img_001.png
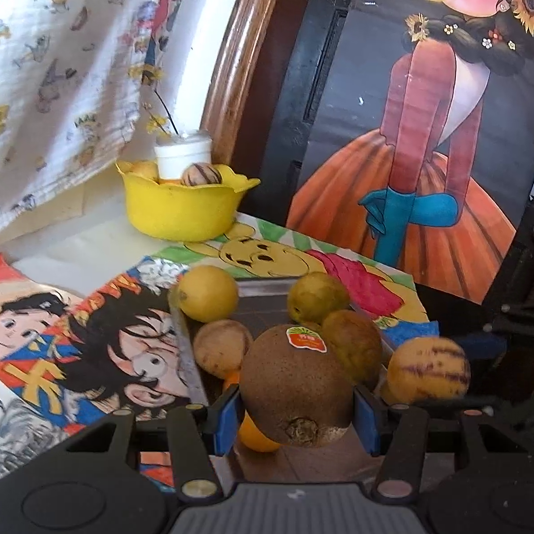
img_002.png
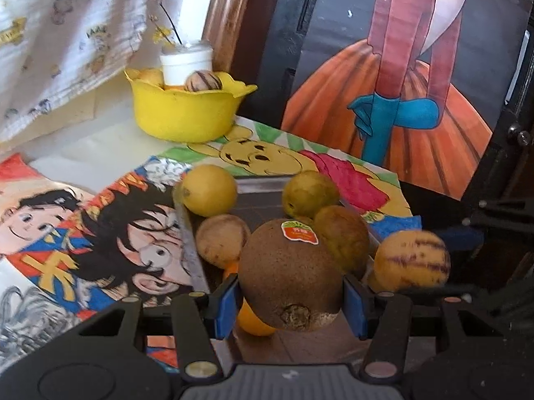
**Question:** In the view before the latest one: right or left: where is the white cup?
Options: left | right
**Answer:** left

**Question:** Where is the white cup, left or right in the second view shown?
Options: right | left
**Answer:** left

